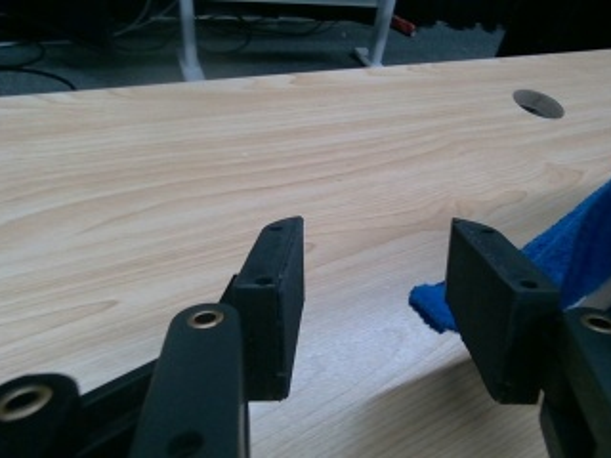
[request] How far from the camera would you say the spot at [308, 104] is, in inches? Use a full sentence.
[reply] The camera sees the spot at [308, 104] at a depth of 12.7 in.
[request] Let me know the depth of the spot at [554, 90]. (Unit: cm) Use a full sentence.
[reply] The estimated depth of the spot at [554, 90] from the camera is 39.7 cm.
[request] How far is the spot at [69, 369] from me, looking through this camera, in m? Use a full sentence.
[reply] The spot at [69, 369] is at a depth of 0.171 m.
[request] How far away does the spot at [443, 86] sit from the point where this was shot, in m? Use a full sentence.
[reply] Seen from the camera, the spot at [443, 86] lies at a depth of 0.370 m.
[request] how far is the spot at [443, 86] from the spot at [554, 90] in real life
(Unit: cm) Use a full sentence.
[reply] As the crow flies, the spot at [554, 90] to the spot at [443, 86] is 12.7 cm.
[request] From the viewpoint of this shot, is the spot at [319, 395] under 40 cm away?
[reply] yes
